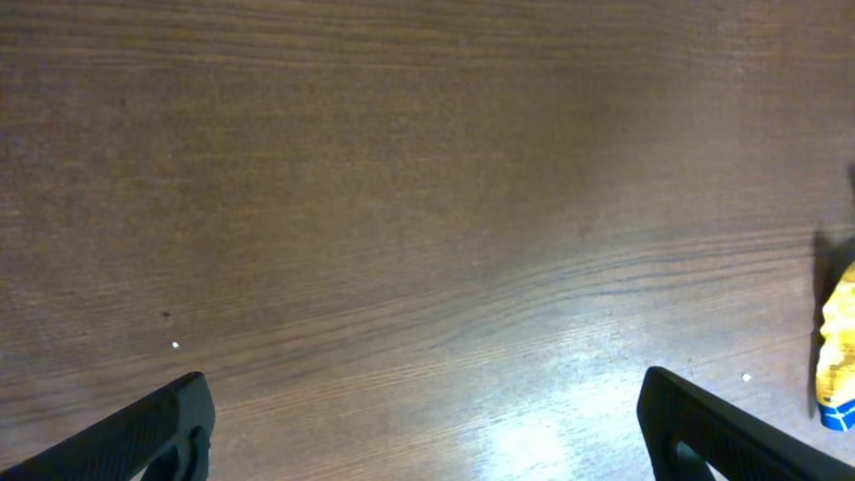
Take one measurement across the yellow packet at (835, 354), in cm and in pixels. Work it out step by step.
Actual size ≈ 13.7 cm
Endpoints: (835, 287), (835, 429)
Size in pixels = 429 − 287 = 142 px
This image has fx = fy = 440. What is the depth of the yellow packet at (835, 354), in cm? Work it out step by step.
Distance from the camera = focal length × actual size / size in pixels = 440 × 13.7 / 142 = 42.5 cm
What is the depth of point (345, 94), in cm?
24.5
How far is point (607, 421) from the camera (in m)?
0.325
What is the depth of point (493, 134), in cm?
27.7
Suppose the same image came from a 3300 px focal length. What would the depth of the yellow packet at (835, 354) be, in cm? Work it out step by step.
Distance from the camera = focal length × actual size / size in pixels = 3300 × 13.7 / 142 = 318.4 cm
